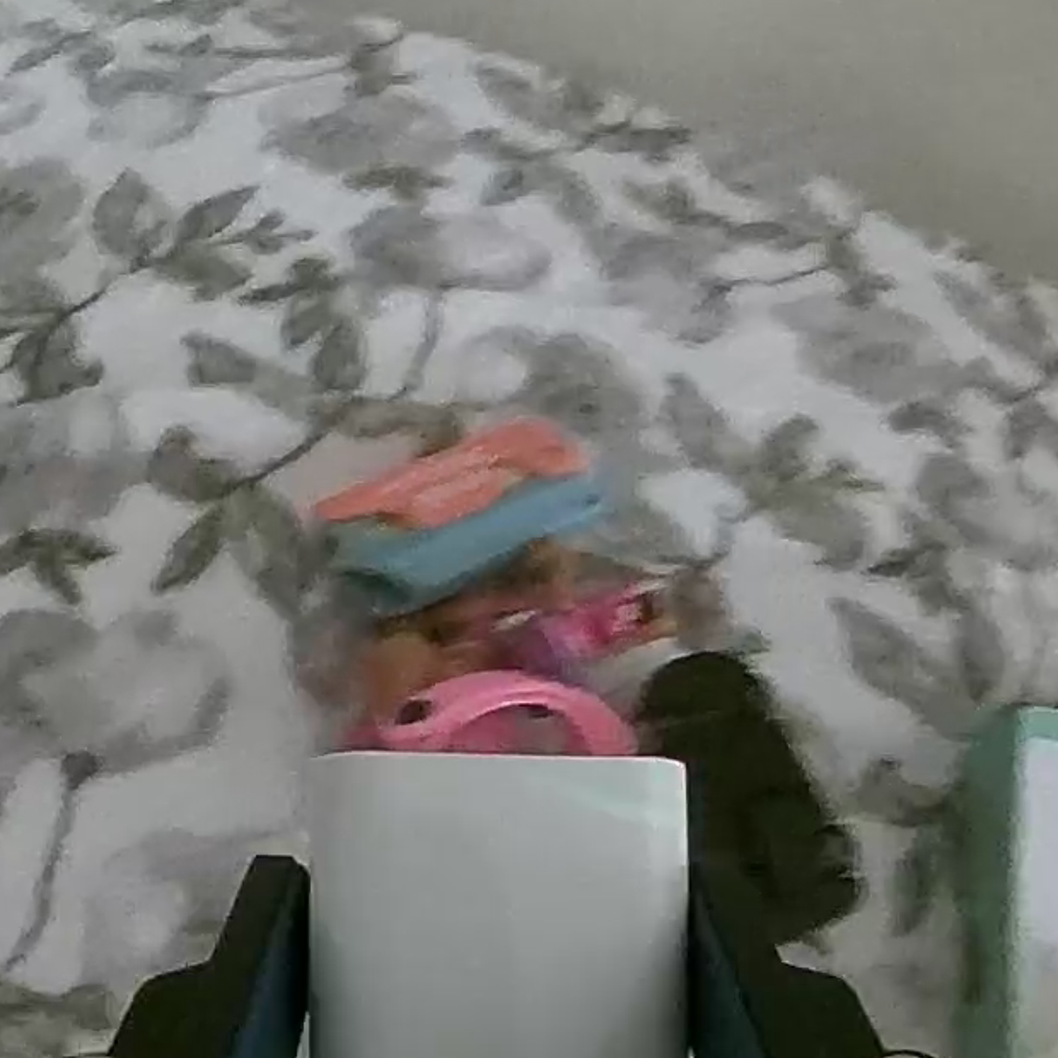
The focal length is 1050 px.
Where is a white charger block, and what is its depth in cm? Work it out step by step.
Position in the image: (492, 905)
Edges: (311, 949), (683, 949)
Size in pixels = 683 - 311 = 372 px
Physical size ≈ 4.0 cm
Distance = focal length × physical size / size in pixels = 1050 × 4.0 / 372 = 11.3 cm
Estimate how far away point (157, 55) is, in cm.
39.2
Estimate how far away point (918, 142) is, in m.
0.42
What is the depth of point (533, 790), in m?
0.11
